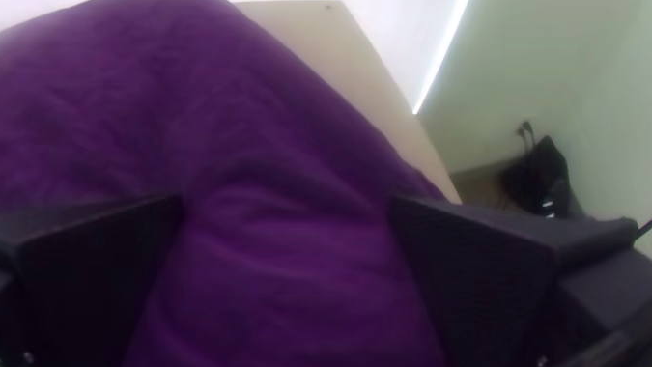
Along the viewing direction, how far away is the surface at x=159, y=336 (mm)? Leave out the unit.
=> 93
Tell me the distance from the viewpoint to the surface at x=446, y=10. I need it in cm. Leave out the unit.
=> 52.9
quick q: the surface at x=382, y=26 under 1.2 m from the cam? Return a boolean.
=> true
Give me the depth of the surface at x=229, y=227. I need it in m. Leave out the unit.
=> 0.125
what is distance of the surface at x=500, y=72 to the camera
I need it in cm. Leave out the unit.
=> 72.9
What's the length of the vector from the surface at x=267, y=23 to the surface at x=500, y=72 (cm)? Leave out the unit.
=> 68.8
